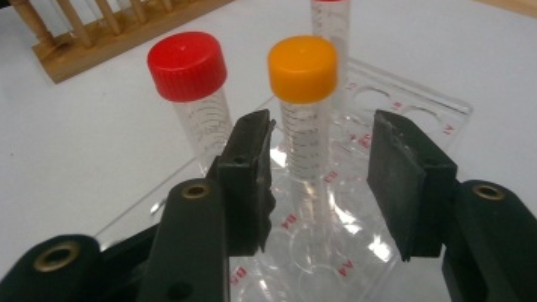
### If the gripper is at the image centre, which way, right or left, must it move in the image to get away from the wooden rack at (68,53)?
right

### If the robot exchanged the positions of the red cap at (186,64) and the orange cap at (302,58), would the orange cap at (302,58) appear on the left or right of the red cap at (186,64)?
left

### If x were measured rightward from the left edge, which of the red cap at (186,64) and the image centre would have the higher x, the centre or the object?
the centre

